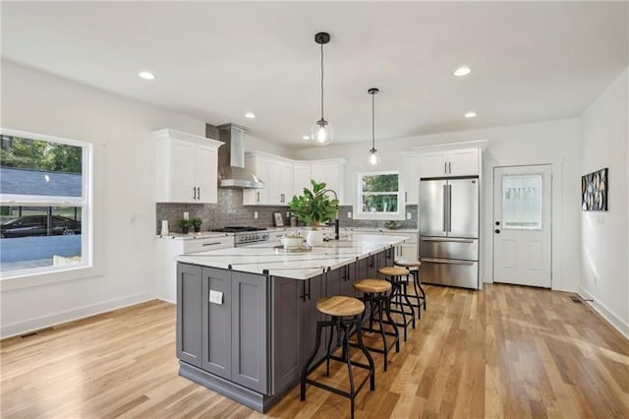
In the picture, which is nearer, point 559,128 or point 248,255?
point 248,255

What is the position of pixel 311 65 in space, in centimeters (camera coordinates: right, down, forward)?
(-3, -141, 300)

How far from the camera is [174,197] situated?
4207 millimetres

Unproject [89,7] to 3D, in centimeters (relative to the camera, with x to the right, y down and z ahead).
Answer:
(-157, -141, 215)

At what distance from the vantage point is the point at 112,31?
8.02 feet

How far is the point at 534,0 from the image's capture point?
2.05 m

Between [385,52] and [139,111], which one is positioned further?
[139,111]

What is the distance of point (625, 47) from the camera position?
2.68 meters

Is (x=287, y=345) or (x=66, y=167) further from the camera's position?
(x=66, y=167)

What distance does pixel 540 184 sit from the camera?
16.4ft

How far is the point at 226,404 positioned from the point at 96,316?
2562 millimetres

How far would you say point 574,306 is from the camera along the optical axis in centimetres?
407

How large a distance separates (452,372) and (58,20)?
4028 mm

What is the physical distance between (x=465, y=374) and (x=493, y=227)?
11.8 feet

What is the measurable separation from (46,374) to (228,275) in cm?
170

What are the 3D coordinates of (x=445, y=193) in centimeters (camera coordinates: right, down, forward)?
(219, -27, 514)

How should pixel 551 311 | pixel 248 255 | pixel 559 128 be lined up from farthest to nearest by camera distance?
pixel 559 128 > pixel 551 311 > pixel 248 255

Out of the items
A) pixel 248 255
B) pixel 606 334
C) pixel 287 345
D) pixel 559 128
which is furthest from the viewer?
pixel 559 128

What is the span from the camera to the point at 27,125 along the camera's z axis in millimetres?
3121

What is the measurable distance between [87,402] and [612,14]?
4489 millimetres

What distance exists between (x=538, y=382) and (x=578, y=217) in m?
3.59

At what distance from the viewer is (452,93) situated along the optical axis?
374 cm

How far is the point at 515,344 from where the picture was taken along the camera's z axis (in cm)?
290
